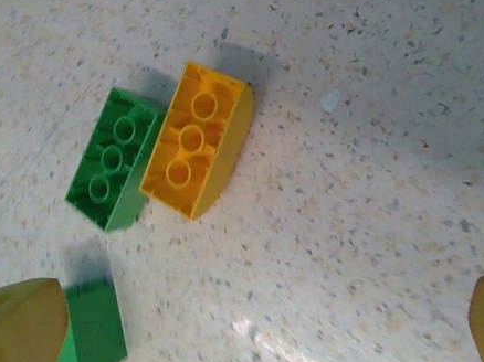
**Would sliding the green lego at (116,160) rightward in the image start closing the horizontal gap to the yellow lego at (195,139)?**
yes

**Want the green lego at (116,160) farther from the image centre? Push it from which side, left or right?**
right

